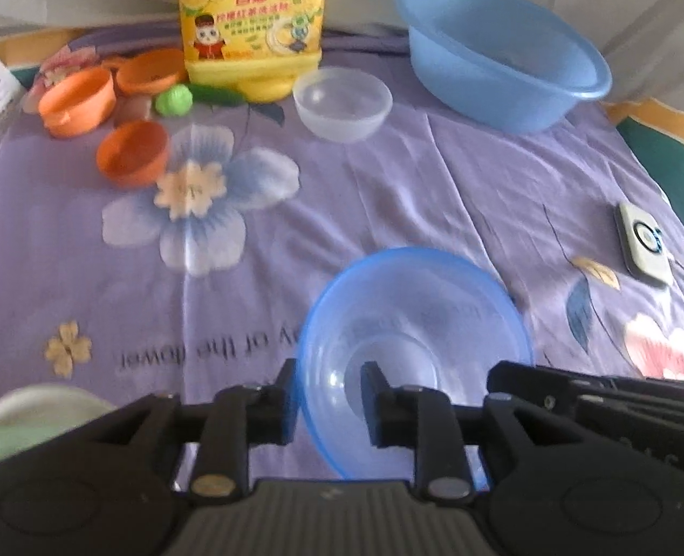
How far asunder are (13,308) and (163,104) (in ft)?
0.80

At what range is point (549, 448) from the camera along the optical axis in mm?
67

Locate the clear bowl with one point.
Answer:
[343, 103]

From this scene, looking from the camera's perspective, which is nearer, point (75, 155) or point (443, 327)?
point (443, 327)

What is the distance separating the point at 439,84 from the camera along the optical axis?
15.58 inches

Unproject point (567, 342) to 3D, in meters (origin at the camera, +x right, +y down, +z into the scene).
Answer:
(0.174, 0.049, 0.272)

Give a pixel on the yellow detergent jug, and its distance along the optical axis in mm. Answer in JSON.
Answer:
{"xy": [251, 19], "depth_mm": 327}

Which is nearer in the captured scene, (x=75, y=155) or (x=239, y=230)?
(x=239, y=230)

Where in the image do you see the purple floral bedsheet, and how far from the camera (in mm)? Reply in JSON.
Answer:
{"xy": [381, 186], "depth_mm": 336}

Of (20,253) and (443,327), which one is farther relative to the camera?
(20,253)

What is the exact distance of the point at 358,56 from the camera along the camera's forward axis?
45.9cm

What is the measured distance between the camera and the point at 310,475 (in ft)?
0.69

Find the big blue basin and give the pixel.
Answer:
(505, 57)

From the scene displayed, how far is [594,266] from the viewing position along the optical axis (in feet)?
1.01

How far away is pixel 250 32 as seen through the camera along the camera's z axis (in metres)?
0.34

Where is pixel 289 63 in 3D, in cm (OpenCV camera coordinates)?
(-5.4, -22.8, 38.1)

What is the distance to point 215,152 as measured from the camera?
34.2cm

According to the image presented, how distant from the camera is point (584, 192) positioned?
371mm

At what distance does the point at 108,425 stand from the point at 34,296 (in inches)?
10.00

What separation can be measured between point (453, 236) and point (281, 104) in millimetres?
225

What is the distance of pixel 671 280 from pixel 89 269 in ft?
1.73
